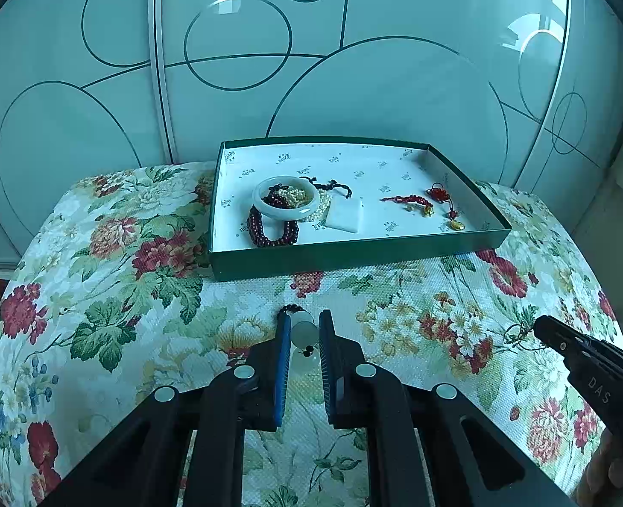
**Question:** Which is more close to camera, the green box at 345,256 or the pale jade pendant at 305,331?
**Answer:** Measured from the camera, the closer of the green box at 345,256 and the pale jade pendant at 305,331 is the pale jade pendant.

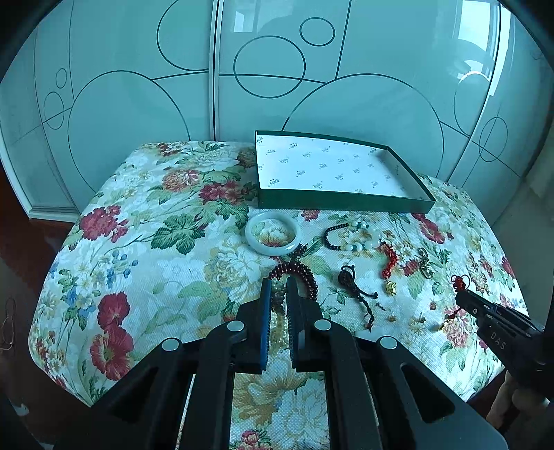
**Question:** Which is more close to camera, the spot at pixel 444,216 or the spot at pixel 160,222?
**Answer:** Measured from the camera, the closer of the spot at pixel 444,216 and the spot at pixel 160,222 is the spot at pixel 160,222.

